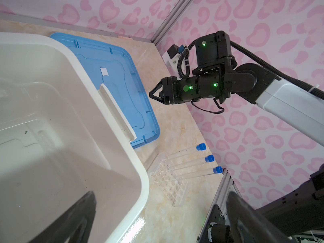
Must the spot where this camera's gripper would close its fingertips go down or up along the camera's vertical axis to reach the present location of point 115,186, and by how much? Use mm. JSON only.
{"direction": "down", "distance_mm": 46}

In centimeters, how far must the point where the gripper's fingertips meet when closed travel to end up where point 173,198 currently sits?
36.9

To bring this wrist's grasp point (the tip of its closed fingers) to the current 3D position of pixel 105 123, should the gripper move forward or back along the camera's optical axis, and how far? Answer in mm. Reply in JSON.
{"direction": "forward", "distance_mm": 85}

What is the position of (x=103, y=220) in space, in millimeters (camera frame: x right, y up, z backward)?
(-71, -112, -163)

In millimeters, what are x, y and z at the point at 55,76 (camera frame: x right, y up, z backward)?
(-155, 61, -194)

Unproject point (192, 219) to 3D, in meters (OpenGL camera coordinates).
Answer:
(0.099, -0.296, -0.441)

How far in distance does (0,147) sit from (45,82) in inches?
5.26

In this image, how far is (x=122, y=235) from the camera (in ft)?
0.478

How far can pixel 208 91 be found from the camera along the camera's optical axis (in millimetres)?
312

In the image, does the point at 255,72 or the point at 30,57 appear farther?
the point at 255,72

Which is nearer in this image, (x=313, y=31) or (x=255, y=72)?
(x=255, y=72)

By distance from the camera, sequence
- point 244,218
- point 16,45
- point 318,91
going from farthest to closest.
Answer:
point 318,91, point 16,45, point 244,218

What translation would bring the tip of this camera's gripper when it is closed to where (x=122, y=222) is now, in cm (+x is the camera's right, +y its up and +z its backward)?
(-4.1, -5.3, -5.5)

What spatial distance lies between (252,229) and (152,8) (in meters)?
0.675

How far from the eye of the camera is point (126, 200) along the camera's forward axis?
17.7 centimetres

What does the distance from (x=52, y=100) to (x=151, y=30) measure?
23.02 inches

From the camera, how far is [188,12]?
602 millimetres

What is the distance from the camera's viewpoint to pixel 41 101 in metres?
0.232

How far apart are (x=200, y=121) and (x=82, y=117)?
0.612 m

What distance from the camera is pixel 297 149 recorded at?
52.7 cm

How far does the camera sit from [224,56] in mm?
282

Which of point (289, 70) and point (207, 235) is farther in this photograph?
point (289, 70)

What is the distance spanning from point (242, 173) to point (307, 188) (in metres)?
0.416

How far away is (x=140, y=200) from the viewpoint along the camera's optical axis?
17.0 centimetres

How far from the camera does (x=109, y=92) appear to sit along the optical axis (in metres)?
0.205

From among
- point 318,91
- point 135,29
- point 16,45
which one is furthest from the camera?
point 135,29

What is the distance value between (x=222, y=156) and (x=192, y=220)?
14.41 inches
